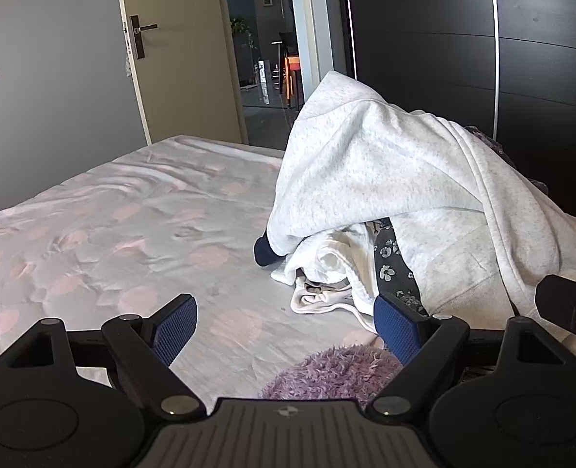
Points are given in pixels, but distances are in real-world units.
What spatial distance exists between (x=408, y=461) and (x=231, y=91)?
100.70 inches

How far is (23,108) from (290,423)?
206.5 cm

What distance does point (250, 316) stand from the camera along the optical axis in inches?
18.53

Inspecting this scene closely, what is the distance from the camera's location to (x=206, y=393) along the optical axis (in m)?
0.366

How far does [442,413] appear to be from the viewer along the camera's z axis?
5.7 centimetres

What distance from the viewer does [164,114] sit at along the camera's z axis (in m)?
1.950

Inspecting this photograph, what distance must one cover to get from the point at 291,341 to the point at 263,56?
4.341 metres

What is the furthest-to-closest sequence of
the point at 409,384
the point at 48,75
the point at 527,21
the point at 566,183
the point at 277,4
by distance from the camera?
the point at 277,4
the point at 48,75
the point at 566,183
the point at 527,21
the point at 409,384

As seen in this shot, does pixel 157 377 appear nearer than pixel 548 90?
Yes

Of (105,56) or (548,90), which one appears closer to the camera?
(548,90)

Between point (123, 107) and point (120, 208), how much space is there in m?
1.309

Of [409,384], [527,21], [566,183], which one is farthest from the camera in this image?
[566,183]

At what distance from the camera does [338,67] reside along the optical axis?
5.765ft

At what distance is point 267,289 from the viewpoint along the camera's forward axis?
0.517 m

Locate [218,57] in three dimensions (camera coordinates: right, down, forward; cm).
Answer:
(-46.4, -116.3, 216.7)

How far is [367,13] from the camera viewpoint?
4.921ft

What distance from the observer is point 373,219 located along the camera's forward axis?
1.457ft

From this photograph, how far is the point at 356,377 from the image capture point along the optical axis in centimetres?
18.9

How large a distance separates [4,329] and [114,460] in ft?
2.078

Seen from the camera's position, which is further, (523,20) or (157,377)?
(523,20)

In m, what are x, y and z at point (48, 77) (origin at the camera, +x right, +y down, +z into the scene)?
(-1.274, -0.808, 1.475)

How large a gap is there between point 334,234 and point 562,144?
1265 mm

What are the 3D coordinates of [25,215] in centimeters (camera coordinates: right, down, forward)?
(-79.3, -4.2, 88.2)
